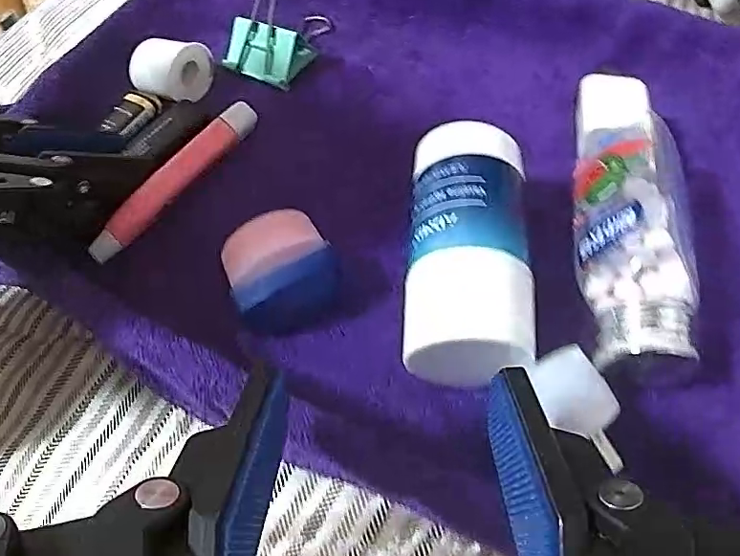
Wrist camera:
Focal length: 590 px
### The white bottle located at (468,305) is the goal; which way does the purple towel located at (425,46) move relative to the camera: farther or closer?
closer

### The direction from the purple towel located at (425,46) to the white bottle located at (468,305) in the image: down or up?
down

